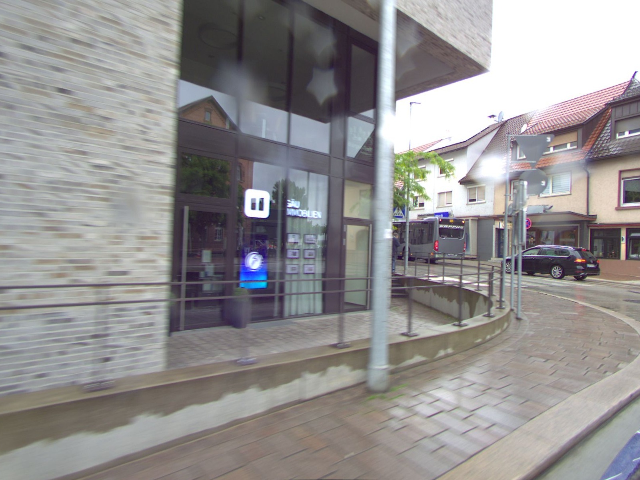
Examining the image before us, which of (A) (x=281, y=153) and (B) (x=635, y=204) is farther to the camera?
(B) (x=635, y=204)

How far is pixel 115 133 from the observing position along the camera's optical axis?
13.9 feet

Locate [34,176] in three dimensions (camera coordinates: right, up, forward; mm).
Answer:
(-2681, 580, 3810)

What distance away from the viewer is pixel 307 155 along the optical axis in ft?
32.3

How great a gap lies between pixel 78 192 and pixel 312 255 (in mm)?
6660

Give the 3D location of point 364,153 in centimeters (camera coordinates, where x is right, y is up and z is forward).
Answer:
(137, 257, 1217)

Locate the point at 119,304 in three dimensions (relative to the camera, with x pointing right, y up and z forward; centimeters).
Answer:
(-549, -171, 1107)

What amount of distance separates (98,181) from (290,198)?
235 inches

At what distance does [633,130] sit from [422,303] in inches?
717

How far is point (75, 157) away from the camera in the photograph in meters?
4.03

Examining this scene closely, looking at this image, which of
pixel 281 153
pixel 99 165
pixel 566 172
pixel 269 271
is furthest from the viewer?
pixel 566 172

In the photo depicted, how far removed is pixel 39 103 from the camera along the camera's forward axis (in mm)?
3829

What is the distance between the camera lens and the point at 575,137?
2398 centimetres

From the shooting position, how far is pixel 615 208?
21.3m

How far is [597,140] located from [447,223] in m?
9.64

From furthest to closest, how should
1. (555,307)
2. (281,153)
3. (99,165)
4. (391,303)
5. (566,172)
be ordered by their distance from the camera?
(566,172) → (391,303) → (281,153) → (555,307) → (99,165)

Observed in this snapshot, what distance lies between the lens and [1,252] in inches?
145

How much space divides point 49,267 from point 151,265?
939 millimetres

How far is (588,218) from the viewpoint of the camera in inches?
873

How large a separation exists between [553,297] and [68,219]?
10.5 metres

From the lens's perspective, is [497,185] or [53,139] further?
[497,185]

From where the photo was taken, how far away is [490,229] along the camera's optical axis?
2899 centimetres

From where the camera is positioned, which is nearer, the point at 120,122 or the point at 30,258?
the point at 30,258
